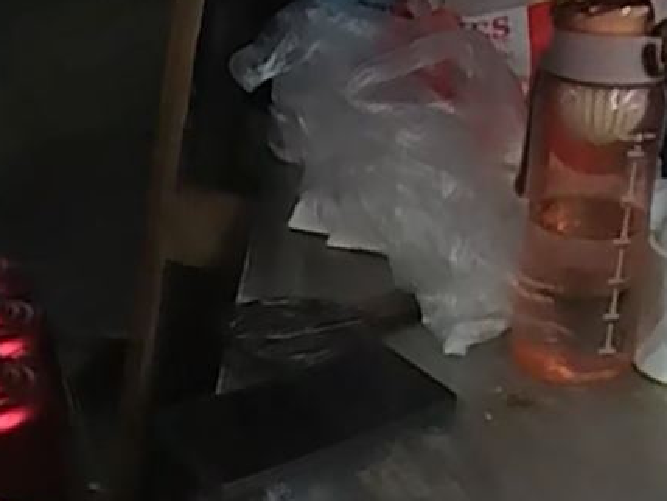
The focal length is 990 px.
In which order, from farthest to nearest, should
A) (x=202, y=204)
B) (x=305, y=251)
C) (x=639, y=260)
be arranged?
(x=202, y=204)
(x=305, y=251)
(x=639, y=260)

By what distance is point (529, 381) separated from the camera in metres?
0.64

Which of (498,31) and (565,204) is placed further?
(498,31)

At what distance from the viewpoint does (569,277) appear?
65.3 cm

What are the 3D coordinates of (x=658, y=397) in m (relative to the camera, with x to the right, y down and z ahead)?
(0.200, 0.090, 0.619)

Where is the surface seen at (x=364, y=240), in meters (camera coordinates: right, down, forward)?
(0.024, -0.008, 0.772)

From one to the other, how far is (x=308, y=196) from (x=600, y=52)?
368mm

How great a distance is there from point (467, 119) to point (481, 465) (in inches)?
12.03

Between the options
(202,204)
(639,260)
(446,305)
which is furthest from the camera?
(202,204)

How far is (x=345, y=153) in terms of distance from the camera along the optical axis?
2.750 feet

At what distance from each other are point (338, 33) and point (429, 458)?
0.43m

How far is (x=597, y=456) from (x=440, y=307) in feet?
0.50

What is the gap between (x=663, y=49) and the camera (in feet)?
1.78

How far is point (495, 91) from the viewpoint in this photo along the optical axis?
31.71 inches

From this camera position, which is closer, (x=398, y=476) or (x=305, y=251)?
(x=398, y=476)

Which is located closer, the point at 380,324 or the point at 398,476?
the point at 398,476

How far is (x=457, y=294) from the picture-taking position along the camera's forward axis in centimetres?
67.7

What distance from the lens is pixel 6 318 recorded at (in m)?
0.75

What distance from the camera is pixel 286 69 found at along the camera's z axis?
84.0cm

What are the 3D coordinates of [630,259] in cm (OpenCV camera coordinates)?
(18.0, 0.5, 60.5)

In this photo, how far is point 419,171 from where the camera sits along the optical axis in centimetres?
68.3

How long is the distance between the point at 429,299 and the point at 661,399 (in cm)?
15.9
